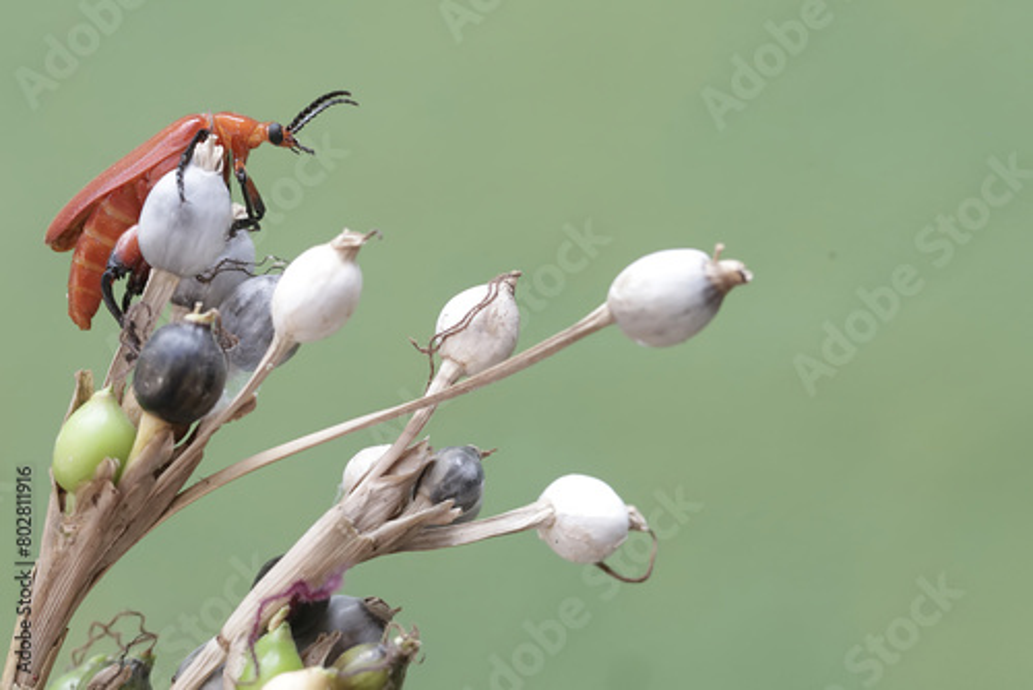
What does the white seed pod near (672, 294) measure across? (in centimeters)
0.7
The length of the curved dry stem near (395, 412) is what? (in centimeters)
3.9
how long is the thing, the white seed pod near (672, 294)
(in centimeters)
1.1
